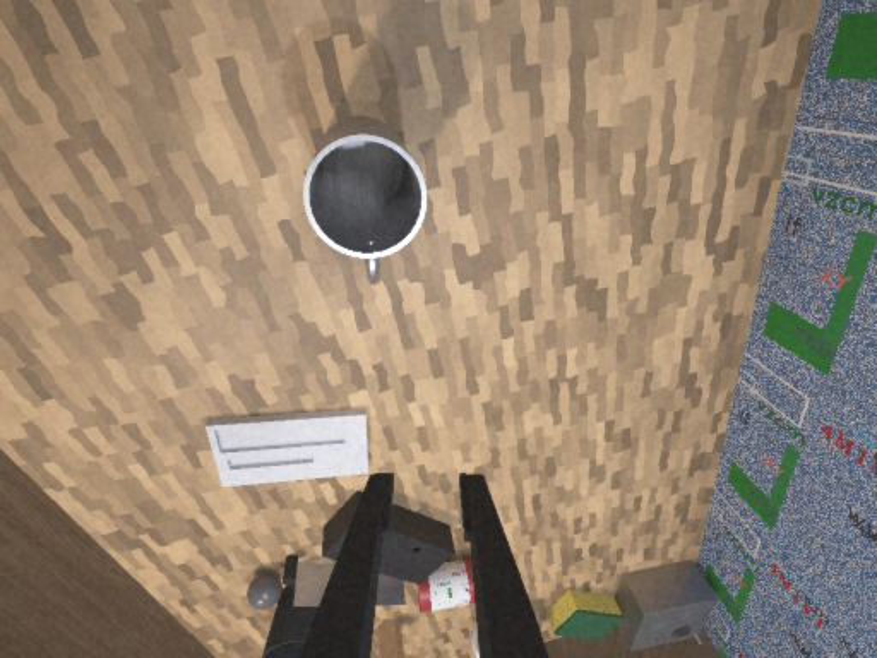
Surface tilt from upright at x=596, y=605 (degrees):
2°
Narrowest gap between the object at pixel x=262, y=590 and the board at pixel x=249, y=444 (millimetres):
163 mm
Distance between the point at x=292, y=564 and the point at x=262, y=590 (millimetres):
43 mm
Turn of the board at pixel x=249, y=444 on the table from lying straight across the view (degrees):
3°
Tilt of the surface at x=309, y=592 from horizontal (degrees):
90°
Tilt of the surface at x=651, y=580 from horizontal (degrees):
90°
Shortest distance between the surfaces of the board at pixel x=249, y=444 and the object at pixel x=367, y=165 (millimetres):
183 mm
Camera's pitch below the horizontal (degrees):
58°
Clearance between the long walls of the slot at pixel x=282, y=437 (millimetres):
32 mm
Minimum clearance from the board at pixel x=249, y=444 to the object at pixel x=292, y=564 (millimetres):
147 mm
